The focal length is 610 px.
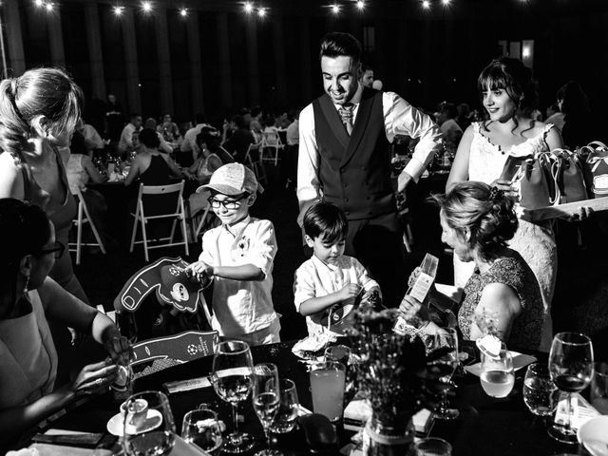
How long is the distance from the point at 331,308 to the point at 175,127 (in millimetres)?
10876

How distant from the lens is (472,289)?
2.38 metres

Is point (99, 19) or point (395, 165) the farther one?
point (99, 19)

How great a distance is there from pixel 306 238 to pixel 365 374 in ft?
5.82

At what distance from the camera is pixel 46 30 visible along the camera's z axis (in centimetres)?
1576

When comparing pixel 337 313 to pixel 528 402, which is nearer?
pixel 528 402

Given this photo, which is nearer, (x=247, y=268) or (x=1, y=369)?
(x=1, y=369)

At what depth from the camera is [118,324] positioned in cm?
256

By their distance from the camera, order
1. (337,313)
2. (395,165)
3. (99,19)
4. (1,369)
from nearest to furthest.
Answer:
(1,369) → (337,313) → (395,165) → (99,19)

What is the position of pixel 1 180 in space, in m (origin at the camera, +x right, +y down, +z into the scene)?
(-1.25, -0.19, 2.53)

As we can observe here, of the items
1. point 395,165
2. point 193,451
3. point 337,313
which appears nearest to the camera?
point 193,451

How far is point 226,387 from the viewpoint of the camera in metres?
1.57

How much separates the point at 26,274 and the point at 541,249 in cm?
249

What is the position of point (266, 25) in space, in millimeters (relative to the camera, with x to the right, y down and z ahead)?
(-1254, -6780, 20516)

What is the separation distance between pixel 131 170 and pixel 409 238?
3.01 m

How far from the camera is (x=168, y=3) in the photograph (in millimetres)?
17781

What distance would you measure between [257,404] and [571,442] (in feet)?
2.53

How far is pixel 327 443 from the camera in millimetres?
1480

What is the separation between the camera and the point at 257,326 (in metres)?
2.96

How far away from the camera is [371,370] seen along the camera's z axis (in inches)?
47.1

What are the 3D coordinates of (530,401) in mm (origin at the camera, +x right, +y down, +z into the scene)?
(609, 466, 1650)

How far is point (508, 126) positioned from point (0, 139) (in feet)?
8.34

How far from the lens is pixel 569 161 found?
10.5 feet
